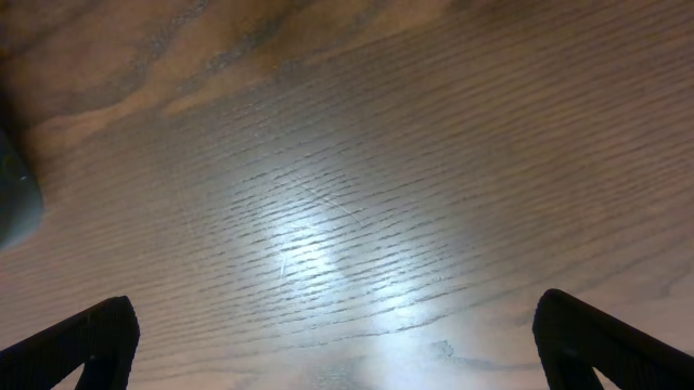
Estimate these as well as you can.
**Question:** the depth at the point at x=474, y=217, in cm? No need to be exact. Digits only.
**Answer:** 19

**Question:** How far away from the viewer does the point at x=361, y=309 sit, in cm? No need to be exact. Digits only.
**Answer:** 22

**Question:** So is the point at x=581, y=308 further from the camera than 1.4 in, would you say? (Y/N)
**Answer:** Y

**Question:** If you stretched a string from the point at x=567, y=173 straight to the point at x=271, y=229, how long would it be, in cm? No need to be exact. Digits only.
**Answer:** 16

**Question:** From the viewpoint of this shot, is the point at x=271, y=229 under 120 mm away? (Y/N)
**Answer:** N

